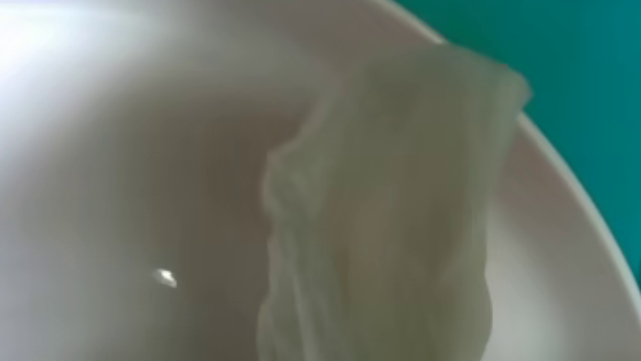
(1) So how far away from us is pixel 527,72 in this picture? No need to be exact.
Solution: The depth is 10 cm.
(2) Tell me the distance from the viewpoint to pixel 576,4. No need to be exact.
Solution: That's 9 cm.
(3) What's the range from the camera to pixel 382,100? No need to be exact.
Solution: Maybe 8 cm.
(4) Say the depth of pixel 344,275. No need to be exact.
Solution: I'd say 8 cm.
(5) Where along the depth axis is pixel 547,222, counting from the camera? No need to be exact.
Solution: 8 cm, roughly.
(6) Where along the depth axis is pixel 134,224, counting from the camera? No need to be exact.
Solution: Somewhere near 9 cm.
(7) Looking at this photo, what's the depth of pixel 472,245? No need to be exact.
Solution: Maybe 8 cm.
